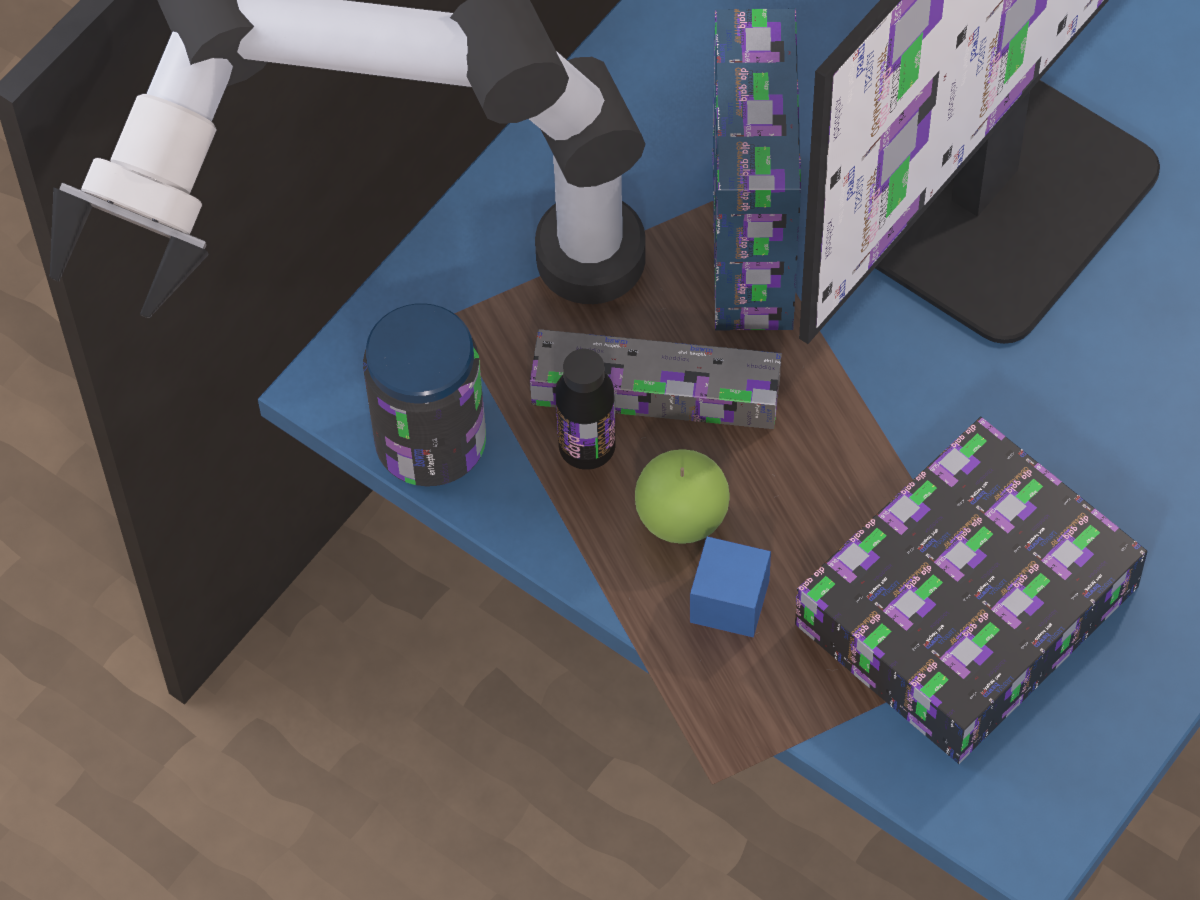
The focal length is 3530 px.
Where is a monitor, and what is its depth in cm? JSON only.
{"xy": [974, 128], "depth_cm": 257.7}
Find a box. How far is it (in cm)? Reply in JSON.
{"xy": [668, 378], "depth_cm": 265.2}
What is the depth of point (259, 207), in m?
2.97
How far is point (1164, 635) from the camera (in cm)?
258.4
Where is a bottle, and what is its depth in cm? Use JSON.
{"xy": [585, 411], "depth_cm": 258.5}
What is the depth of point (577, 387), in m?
2.57
